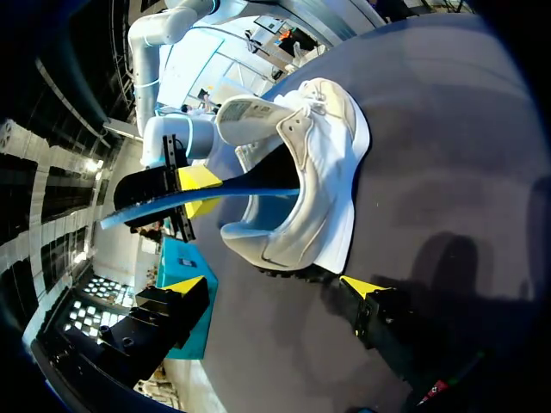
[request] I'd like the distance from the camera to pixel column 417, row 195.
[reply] around 0.131 m
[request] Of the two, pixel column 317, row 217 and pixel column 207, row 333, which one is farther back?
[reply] pixel column 207, row 333
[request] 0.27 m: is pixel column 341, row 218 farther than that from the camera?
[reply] no
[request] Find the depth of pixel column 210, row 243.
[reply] around 0.547 m
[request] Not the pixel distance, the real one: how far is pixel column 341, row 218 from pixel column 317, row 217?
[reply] around 0.034 m
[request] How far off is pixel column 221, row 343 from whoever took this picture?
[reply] around 0.329 m
